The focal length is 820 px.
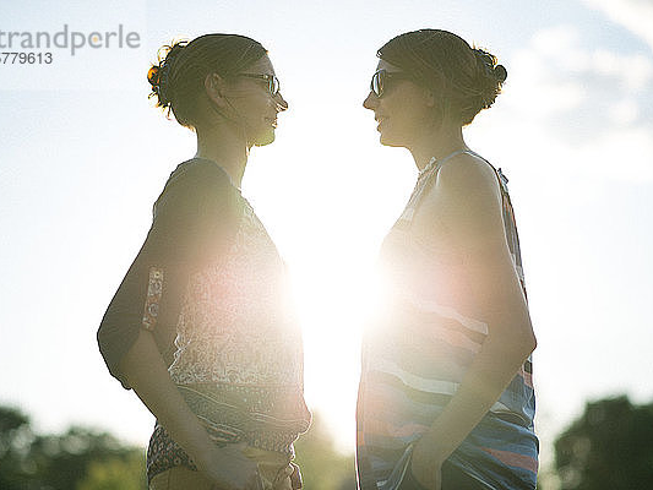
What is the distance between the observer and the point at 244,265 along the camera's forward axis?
343 cm

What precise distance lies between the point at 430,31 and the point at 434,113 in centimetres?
43

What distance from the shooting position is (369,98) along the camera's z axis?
13.7 ft

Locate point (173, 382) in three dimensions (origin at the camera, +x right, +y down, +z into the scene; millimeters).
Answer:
(-564, 507, 3010)

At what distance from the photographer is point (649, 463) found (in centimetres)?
5248

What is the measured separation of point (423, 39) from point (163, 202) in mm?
1526

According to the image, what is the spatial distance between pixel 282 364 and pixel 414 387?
58cm

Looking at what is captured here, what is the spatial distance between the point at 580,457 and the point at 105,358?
198 feet

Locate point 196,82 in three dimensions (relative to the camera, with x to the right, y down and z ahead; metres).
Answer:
(-0.61, -0.77, 3.87)

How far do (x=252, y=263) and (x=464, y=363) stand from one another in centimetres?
97

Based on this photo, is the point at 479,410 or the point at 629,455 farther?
the point at 629,455

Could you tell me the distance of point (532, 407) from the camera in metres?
3.44

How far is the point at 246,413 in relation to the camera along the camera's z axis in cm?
328

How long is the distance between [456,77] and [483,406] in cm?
160

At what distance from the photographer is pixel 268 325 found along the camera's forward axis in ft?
11.4

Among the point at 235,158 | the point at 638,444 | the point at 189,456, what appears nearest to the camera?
the point at 189,456

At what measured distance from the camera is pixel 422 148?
153 inches

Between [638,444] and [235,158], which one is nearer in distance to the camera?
[235,158]

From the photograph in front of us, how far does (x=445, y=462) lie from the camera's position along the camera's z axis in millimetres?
3125

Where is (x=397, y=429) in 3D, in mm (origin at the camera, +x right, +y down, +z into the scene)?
(282, 732, 3245)

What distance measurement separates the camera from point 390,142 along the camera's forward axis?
4.06m

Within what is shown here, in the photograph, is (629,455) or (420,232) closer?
(420,232)

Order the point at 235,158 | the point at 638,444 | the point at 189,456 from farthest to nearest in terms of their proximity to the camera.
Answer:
the point at 638,444
the point at 235,158
the point at 189,456
